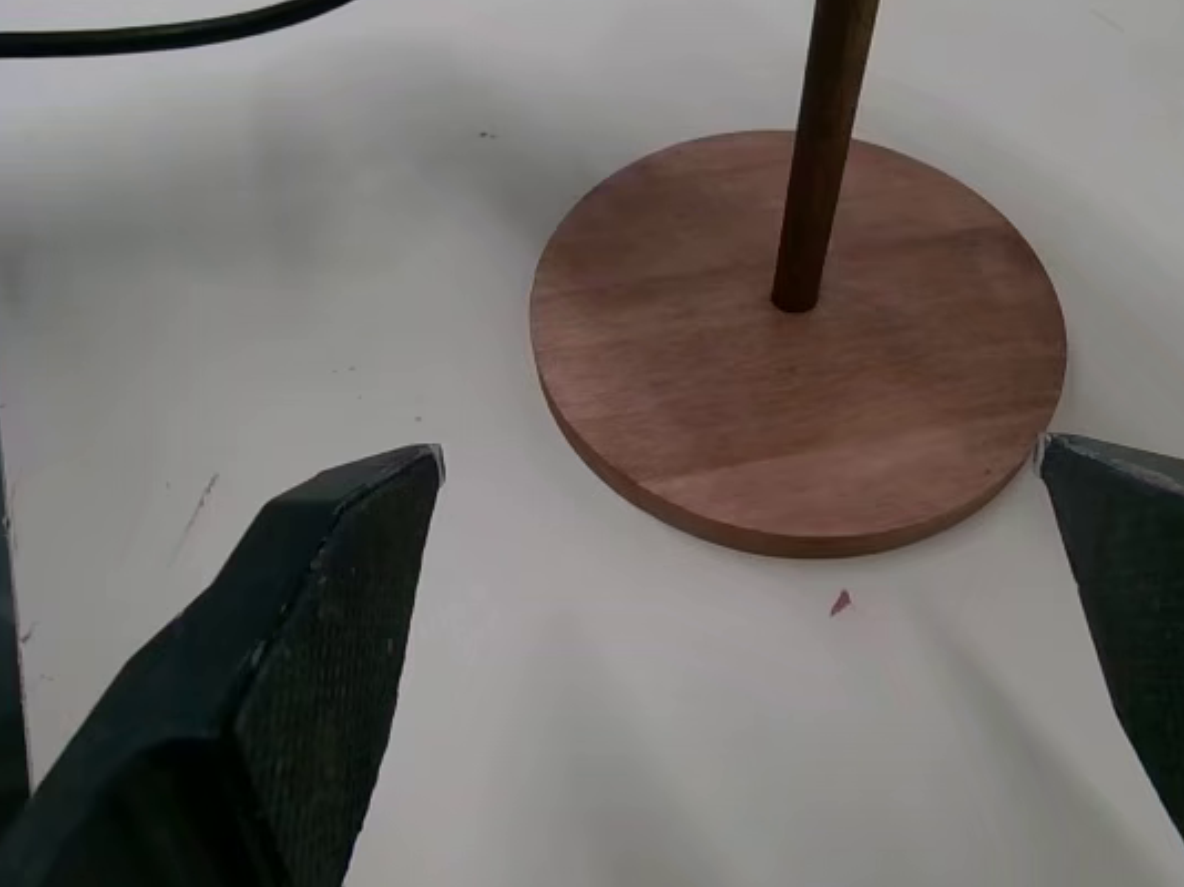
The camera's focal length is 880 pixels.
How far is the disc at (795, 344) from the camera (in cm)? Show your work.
Real size ≈ 13.9 cm
Opposite edges: (533, 344), (1065, 344)
Apparent size = 1065 - 533 = 532 px
Depth = focal length * real size / apparent size = 880 * 13.9 / 532 = 23.0 cm
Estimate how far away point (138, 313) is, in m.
0.243
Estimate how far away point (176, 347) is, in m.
0.236
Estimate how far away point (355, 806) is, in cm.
7.5
